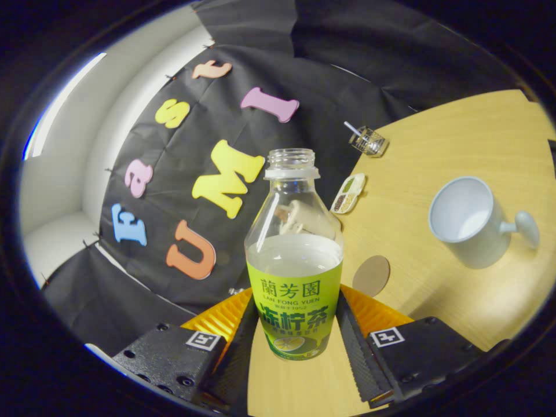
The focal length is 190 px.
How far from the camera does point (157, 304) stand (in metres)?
0.77

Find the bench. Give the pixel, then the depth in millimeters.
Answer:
(443,289), 127 millimeters

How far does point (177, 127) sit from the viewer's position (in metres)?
0.83

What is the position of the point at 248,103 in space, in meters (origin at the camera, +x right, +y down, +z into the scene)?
(-0.165, -0.596, 0.784)

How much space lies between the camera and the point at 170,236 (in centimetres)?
89.3

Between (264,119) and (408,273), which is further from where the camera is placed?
(264,119)

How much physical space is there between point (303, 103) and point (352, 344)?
960 millimetres

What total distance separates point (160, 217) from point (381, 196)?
1.04 metres

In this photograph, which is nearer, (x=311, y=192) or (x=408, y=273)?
(x=311, y=192)

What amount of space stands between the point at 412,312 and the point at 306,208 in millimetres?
217

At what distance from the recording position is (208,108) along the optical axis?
81.1cm

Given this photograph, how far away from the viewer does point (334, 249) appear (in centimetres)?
9.6

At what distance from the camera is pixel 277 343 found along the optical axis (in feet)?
0.34

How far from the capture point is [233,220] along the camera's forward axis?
0.85m

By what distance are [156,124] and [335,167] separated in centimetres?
108.7

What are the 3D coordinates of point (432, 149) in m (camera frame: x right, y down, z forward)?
(0.310, -0.143, 0.262)

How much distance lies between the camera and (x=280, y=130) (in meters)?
0.78

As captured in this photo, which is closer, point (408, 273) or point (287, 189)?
point (287, 189)
